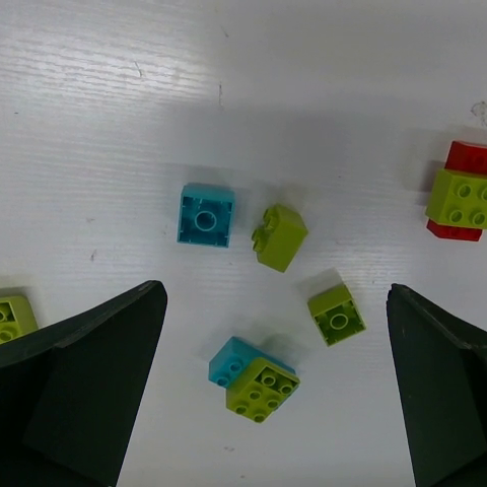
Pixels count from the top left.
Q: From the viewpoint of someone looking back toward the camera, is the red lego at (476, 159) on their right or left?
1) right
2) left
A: 2
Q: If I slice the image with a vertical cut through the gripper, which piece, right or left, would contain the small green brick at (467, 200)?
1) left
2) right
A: 2
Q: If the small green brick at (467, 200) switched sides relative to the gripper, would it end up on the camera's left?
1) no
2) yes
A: 2
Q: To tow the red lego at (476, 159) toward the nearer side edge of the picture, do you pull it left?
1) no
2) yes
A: 1
